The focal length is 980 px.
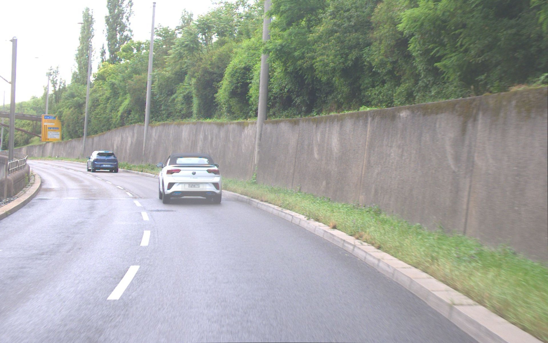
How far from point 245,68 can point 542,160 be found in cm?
3412

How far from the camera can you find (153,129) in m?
70.8

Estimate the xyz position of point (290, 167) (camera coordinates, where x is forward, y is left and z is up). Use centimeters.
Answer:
(3268, -63, 2)

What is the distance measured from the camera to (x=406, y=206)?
720 inches

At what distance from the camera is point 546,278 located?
9.61m

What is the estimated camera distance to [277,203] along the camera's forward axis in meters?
26.9

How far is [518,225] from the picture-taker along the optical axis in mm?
12171

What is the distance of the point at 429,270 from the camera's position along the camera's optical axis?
11.6 metres

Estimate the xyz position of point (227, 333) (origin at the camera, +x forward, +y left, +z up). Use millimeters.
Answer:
(8431, 386, -1419)

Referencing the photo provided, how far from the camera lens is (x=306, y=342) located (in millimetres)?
8187

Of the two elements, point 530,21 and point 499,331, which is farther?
point 530,21

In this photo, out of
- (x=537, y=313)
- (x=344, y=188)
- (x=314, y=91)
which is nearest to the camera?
(x=537, y=313)

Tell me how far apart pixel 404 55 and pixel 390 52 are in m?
0.46

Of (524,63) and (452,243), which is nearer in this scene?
(452,243)

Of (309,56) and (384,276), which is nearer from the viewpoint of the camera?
(384,276)

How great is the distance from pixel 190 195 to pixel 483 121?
50.0 feet

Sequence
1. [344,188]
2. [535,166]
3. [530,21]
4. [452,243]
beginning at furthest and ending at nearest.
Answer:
[344,188]
[530,21]
[452,243]
[535,166]

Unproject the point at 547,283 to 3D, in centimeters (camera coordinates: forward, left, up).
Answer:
(937, -264, -110)

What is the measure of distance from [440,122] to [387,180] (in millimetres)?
3572

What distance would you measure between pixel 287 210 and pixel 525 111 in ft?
39.1

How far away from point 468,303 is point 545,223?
239 centimetres

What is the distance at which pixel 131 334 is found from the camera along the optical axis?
28.0 ft

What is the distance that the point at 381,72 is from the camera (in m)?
28.5
